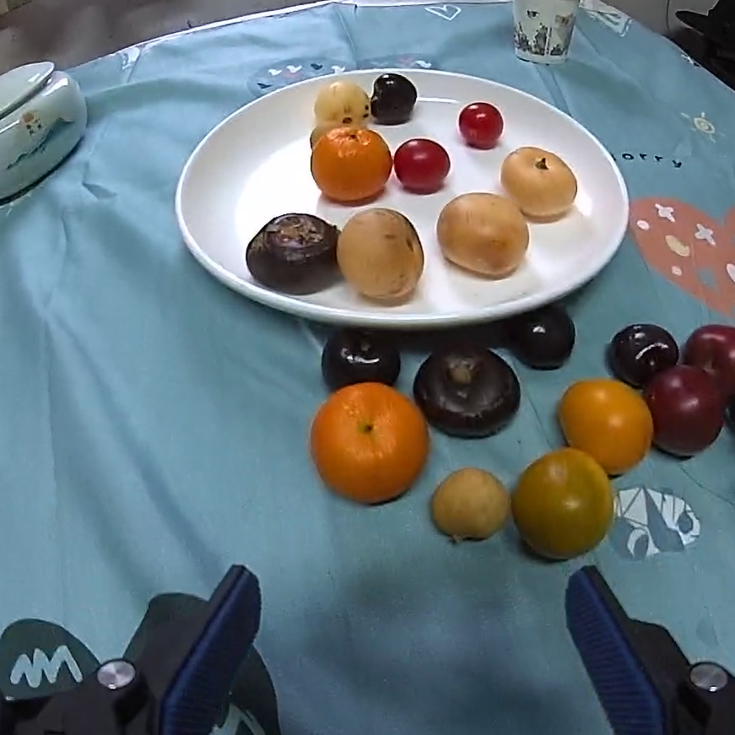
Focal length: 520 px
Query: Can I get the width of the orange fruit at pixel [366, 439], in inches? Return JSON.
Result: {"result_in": 1.7}
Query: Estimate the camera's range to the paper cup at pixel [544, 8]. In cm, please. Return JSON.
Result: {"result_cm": 34.9}
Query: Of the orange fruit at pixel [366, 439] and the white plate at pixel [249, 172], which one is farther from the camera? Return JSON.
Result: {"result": "white plate"}
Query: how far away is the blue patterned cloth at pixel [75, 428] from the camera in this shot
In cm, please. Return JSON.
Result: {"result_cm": 20.9}
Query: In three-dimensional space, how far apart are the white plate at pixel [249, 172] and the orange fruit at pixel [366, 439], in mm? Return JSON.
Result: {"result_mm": 213}
